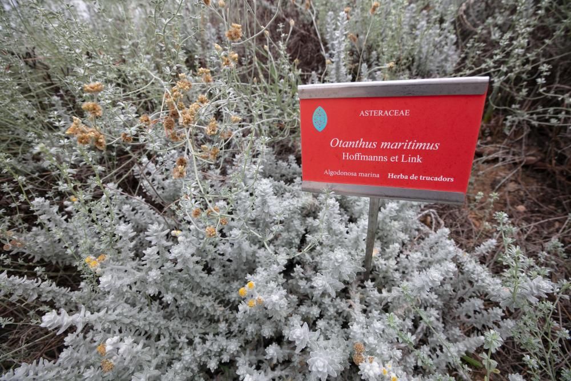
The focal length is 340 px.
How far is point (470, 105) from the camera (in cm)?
28.9
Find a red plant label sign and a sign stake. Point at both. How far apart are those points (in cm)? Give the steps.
Red plant label sign: pixel (391, 144), depth ~ 32.3 cm
Sign stake: pixel (370, 234), depth ~ 37.2 cm
Offset in the image plane ~ 9.1 cm
Depth offset = 37.2 - 32.3 = 4.9 cm
Distance = sqrt(offset in the image plane**2 + depth offset**2) = sqrt(9.1**2 + 4.9**2) = 10.3 cm
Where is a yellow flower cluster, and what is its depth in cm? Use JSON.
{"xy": [86, 134], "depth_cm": 28.3}
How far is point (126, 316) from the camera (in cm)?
33.7
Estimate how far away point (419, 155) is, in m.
0.32
